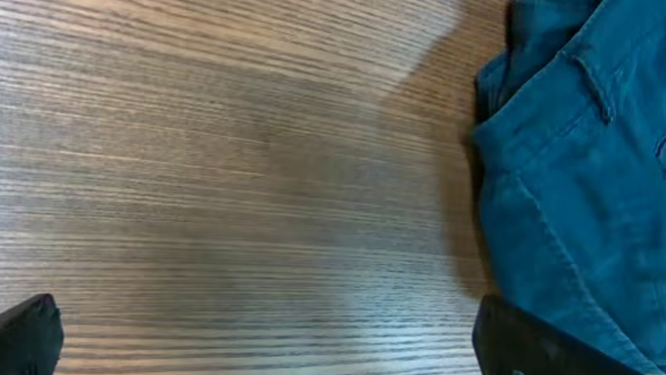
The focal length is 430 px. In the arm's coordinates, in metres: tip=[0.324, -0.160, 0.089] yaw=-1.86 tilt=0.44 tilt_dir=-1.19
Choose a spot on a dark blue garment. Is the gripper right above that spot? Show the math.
Dark blue garment: at (587, 177)
Spot straight below the gripper: (188, 199)
Error right in the image ≈ 0.247 m
Error up in the image ≈ -0.004 m
Image right, in the arm's axes = (cos(yaw), sin(yaw)) = (cos(-1.86), sin(-1.86)) = (-0.285, -0.958)
Image up, in the arm's axes = (-sin(yaw), cos(yaw)) = (0.958, -0.285)
Move = error right × image right + error up × image up = 0.247 × (-0.285, -0.958) + (-0.004) × (0.958, -0.285) = (-0.074, -0.235) m
New position = tip + move = (0.324, -0.160) + (-0.074, -0.235) = (0.250, -0.395) m
Distance to move = √((-0.074)² + (-0.235)²) = 0.246 m
Lined up (within 0.02 m)? 0.246 ≥ 0.02, so no
